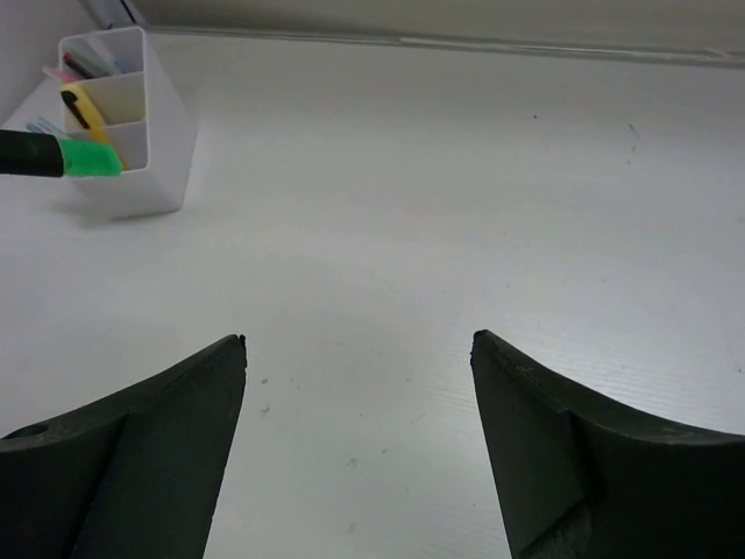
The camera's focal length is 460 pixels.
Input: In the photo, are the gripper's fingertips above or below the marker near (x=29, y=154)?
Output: below
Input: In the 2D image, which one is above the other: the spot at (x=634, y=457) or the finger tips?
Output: the finger tips
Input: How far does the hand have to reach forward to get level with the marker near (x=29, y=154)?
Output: ~5.4 inches
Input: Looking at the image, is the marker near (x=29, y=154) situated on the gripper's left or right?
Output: left
